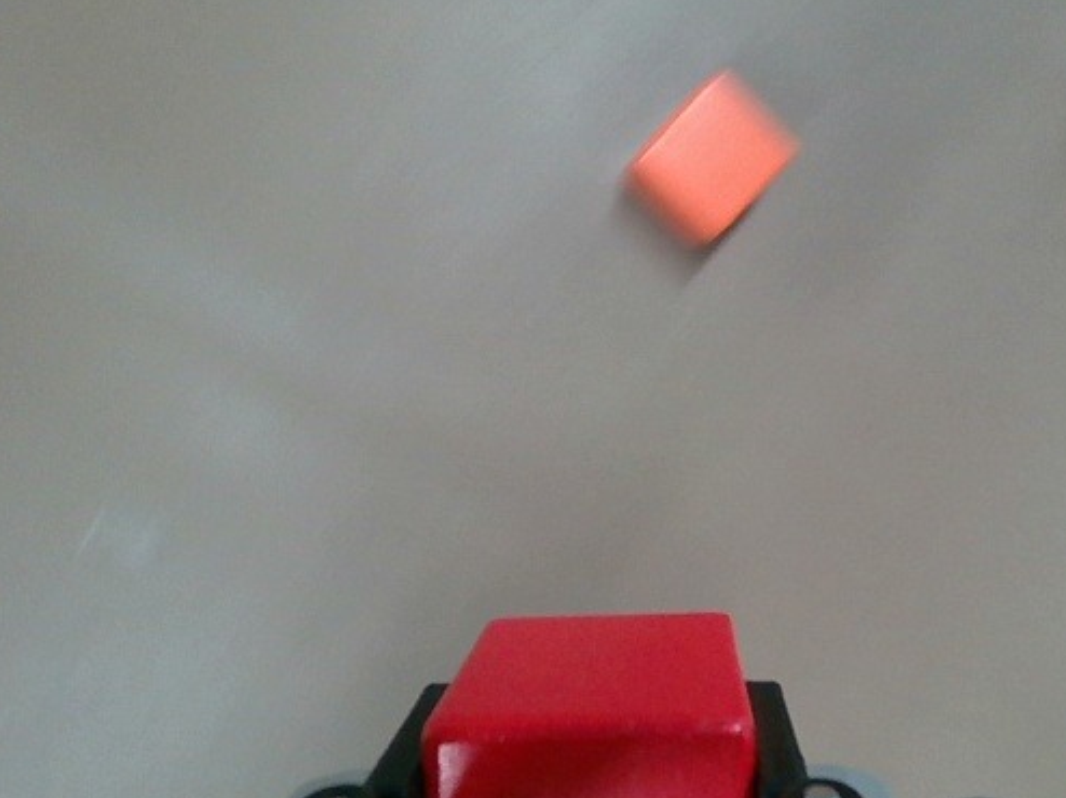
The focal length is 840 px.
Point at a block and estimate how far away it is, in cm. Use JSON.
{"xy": [590, 743], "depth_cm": 12.1}
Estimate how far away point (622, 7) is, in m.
0.390
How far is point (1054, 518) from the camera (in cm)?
46.1
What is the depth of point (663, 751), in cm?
12.0
